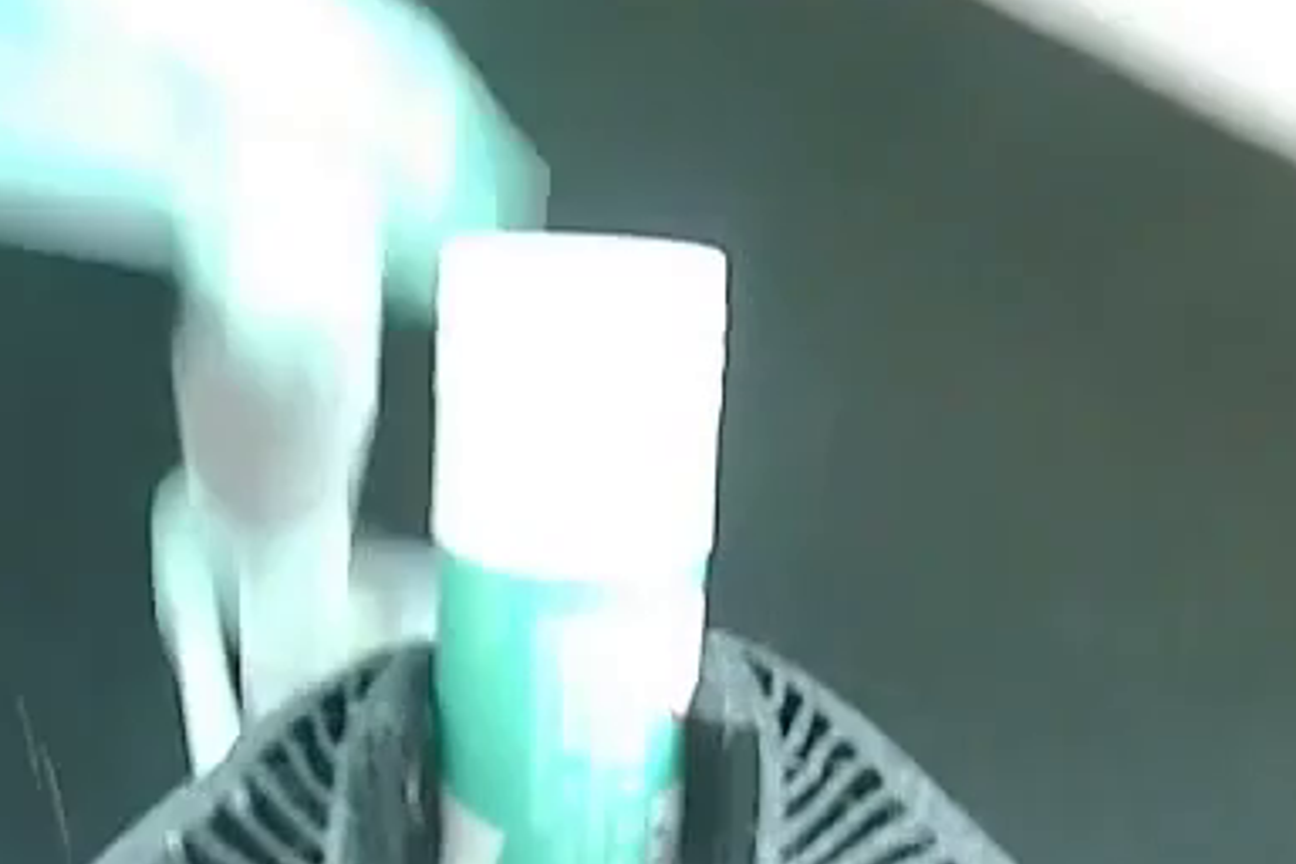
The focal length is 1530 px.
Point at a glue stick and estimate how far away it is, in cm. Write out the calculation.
Pixel: (575, 339)
Endpoints: (438, 751), (678, 756)
Span in pixels = √((678 - 438)² + (756 - 751)²) = 240 px
Actual span ≈ 2.0 cm
Distance = focal length × actual span / span in pixels = 1530 × 2.0 / 240 = 12.8 cm
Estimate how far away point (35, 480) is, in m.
0.319
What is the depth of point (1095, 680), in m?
0.329
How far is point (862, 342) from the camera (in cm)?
37.0
